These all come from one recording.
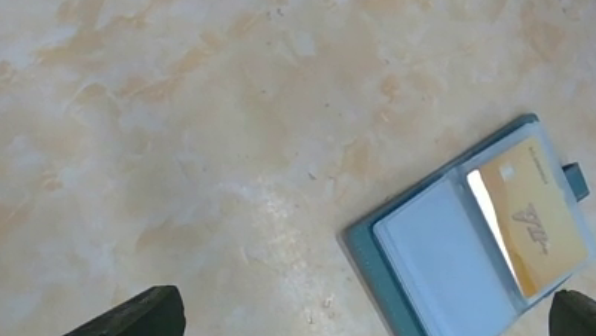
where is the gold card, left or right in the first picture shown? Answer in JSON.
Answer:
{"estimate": "right"}
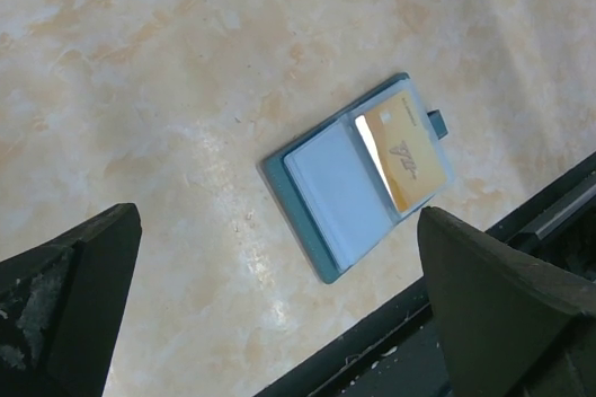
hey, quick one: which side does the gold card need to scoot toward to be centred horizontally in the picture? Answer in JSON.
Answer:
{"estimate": "left"}
